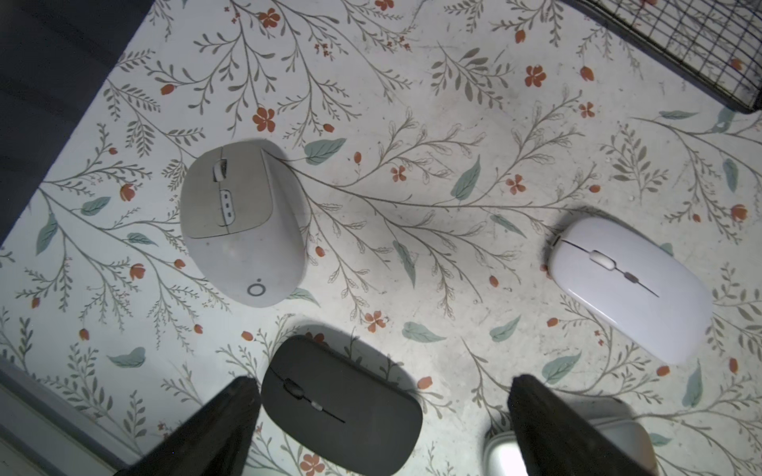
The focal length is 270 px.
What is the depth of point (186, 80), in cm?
20.7
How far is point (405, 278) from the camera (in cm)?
19.6
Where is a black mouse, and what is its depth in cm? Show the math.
Position in the image: (341, 407)
Endpoints: (267, 369), (411, 452)
Apparent span = √((411 − 267)² + (452 − 369)²) = 166 px
True span ≈ 10.9 cm
Distance = focal length × true span ÷ apparent span = 270 × 10.9 ÷ 166 = 17.7 cm
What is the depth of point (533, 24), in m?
0.204
